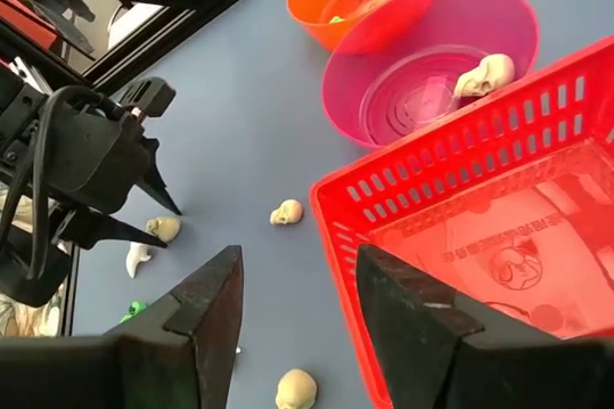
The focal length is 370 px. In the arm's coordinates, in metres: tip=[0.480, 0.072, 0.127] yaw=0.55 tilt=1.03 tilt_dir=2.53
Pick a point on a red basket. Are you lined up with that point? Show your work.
Red basket: at (490, 198)
Going straight down, the gripper lands at: (409, 338)
Offset right in the image ≈ 0.058 m
Offset up in the image ≈ 0.068 m
Image right, in the arm's axes = (cos(yaw), sin(yaw)) = (cos(0.55), sin(0.55)) = (0.853, 0.523)
Image up, in the arm's axes = (-sin(yaw), cos(yaw)) = (-0.523, 0.853)
Move = offset right × image right + offset up × image up = 0.058 × (0.853, 0.523) + 0.068 × (-0.523, 0.853) = (0.014, 0.088) m
New position = tip + move = (0.480, 0.072) + (0.014, 0.088) = (0.494, 0.160) m
Distance to move = √(0.014² + 0.088²) = 0.089 m
Lined up (within 0.02 m)? 0.089 ≥ 0.02, so no
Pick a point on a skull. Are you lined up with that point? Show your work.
Skull: at (297, 385)
Going straight down, the gripper lands at: (409, 338)
Offset right in the image ≈ -0.060 m
Offset up in the image ≈ -0.022 m
Image right, in the arm's axes = (cos(yaw), sin(yaw)) = (cos(0.55), sin(0.55)) = (0.853, 0.523)
Image up, in the arm's axes = (-sin(yaw), cos(yaw)) = (-0.523, 0.853)
Move = offset right × image right + offset up × image up = -0.060 × (0.853, 0.523) + (-0.022) × (-0.523, 0.853) = (-0.040, -0.050) m
New position = tip + move = (0.480, 0.072) + (-0.040, -0.050) = (0.440, 0.022) m
Distance to move = √((-0.040)² + (-0.050)²) = 0.064 m
Lined up (within 0.02 m)? 0.064 ≥ 0.02, so no
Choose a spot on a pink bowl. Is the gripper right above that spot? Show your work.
Pink bowl: at (389, 83)
Going straight down, the gripper lands at: (409, 338)
Offset right in the image ≈ 0.022 m, after correcting for the viewing angle (in raw pixels, the point is left of the landing spot)
Offset up in the image ≈ 0.175 m
Image right, in the arm's axes = (cos(yaw), sin(yaw)) = (cos(0.55), sin(0.55)) = (0.853, 0.523)
Image up, in the arm's axes = (-sin(yaw), cos(yaw)) = (-0.523, 0.853)
Move = offset right × image right + offset up × image up = 0.022 × (0.853, 0.523) + 0.175 × (-0.523, 0.853) = (-0.073, 0.161) m
New position = tip + move = (0.480, 0.072) + (-0.073, 0.161) = (0.407, 0.233) m
Distance to move = √((-0.073)² + 0.161²) = 0.177 m
Lined up (within 0.02 m)? 0.177 ≥ 0.02, so no
